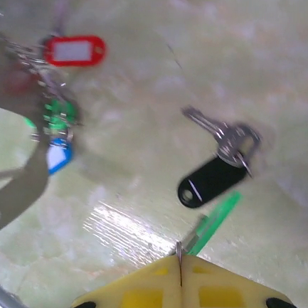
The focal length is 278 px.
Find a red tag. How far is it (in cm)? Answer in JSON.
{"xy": [74, 51], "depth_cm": 21.1}
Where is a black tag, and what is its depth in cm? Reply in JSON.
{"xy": [211, 181], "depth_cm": 17.2}
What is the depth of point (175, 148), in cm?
18.4
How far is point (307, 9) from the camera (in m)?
0.16
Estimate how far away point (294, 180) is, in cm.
15.9
